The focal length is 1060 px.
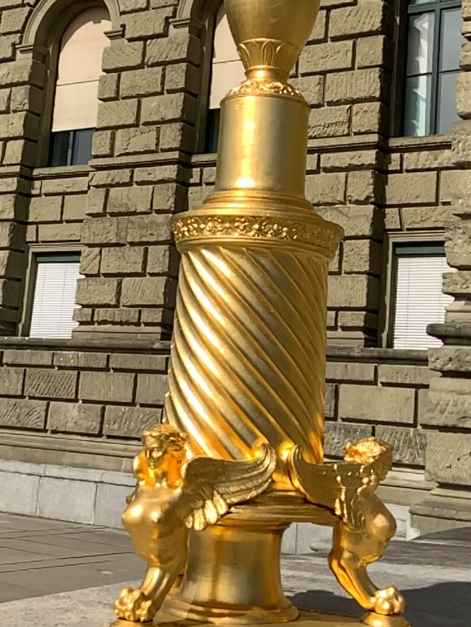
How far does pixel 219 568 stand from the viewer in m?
2.41

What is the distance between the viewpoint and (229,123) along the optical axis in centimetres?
261

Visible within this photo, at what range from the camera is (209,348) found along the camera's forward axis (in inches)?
95.8

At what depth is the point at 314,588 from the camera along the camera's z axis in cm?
260

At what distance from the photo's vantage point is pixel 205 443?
7.87ft

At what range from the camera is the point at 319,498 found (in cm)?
249

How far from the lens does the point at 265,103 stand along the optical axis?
2.57 meters

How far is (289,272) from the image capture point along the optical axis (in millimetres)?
2505

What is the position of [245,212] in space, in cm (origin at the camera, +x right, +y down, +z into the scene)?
(2, -24, 249)

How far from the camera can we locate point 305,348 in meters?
2.49
